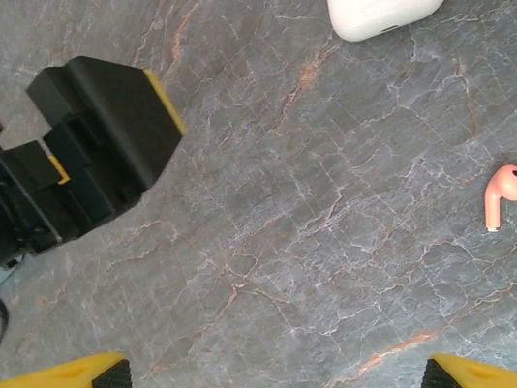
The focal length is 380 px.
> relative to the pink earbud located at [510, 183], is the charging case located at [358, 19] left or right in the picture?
left
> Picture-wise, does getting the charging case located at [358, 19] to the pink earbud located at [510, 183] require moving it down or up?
down
